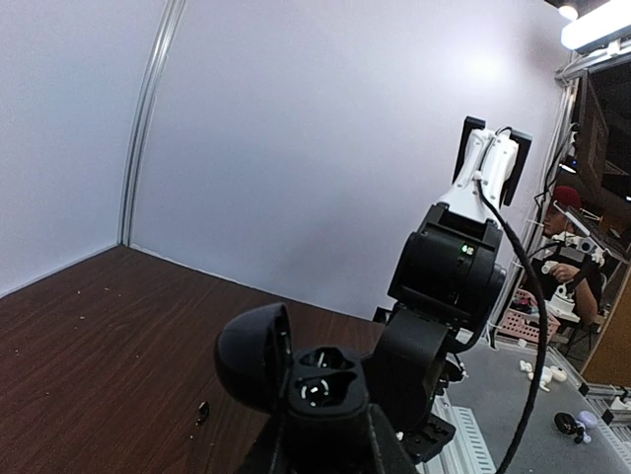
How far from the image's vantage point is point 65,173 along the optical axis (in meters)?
0.532

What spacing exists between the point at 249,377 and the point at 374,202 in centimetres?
69.8

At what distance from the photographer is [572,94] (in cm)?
61.4

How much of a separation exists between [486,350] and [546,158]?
50.2 cm

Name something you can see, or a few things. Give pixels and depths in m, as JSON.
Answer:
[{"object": "charging case", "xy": [330, 390], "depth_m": 0.080}]

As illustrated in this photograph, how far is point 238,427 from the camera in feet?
1.175

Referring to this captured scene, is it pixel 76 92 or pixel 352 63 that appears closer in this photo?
pixel 76 92

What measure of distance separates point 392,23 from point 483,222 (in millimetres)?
637

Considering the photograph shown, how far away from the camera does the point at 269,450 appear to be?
6.6 centimetres

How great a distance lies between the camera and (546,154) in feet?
2.224

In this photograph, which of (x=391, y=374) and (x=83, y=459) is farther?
(x=83, y=459)

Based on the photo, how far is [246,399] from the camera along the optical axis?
8.0 centimetres

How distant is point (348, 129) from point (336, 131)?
1.07 inches

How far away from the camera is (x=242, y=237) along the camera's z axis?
793 mm

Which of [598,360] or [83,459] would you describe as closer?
[83,459]

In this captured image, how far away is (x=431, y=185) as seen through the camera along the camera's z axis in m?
0.729

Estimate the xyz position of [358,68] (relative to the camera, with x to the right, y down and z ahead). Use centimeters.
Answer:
(7.8, -40.6, 68.2)

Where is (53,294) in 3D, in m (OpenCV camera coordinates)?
(-0.491, 0.087, 0.462)
